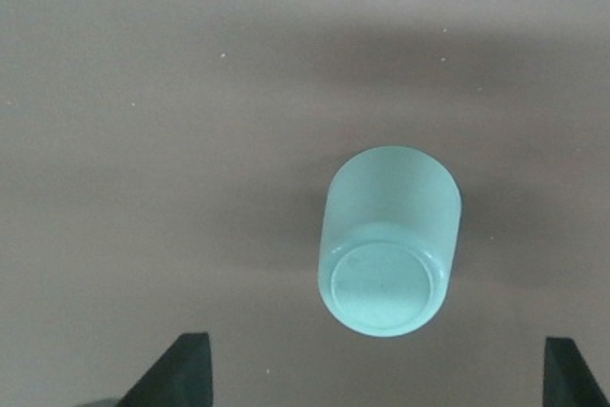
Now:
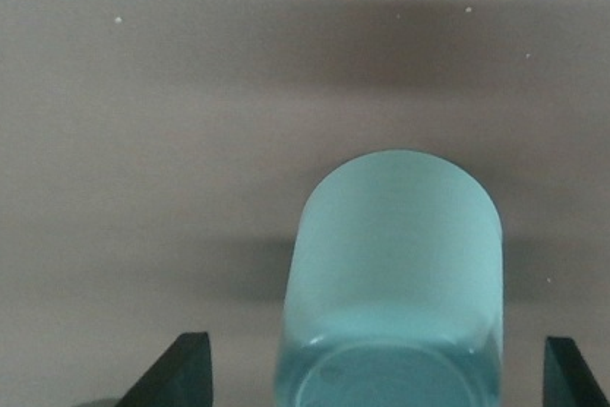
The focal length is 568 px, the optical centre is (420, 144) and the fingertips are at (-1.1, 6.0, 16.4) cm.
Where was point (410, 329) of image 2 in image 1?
[400, 238]
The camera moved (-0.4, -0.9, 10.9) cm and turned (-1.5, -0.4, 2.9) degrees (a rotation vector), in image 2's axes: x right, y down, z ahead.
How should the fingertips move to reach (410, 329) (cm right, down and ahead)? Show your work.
Same point in image 1: (400, 238)
Lens distortion: small
With the camera's turn undone = (400, 238) rotated by (1.5, 0.4, -2.9) degrees = (408, 224)
Shift in y = 224 - 329 = -105 px
Pixels from centre = 224 - 144 = 80 px
Depth = (focal length * move down - pixels from centre * move ahead) / shift = (568 * (-0.9) - 80 * 10.9) / (-105) = (-511.2 - 872) / (-105) = -1383.2 / (-105) = 13.2 cm
Right of the camera = (x - centre x) * depth / focal length = (410 - 420) * 13.2 / 568 = -0.2 cm
Down from the camera = (y - centre y) * depth / focal length = (329 - 144) * 13.2 / 568 = 4.3 cm
Offset = (right, down, depth) - fingertips = (-0.2, 4.3, 13.2) - (-1.1, 6.0, 16.4) = (0.9, -1.7, -3.2) cm
Between the fingers? no
